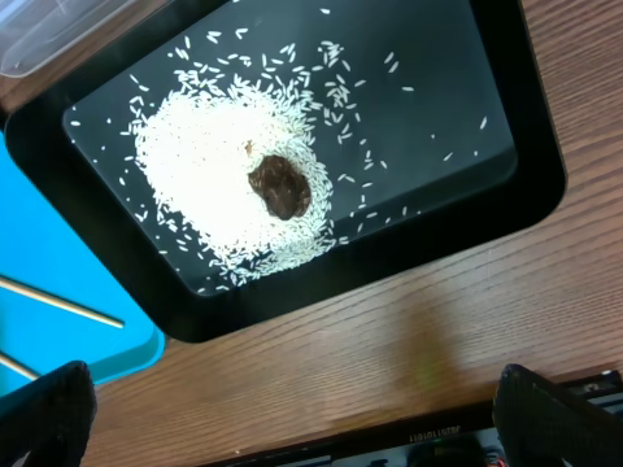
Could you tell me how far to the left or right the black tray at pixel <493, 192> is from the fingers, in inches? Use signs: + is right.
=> +4.8
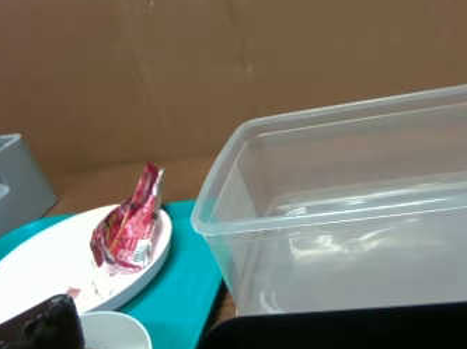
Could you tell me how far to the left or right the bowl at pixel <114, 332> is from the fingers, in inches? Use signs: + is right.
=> -5.0
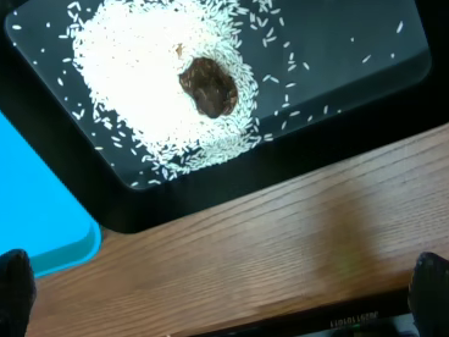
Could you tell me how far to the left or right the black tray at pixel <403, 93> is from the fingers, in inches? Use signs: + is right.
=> +4.7
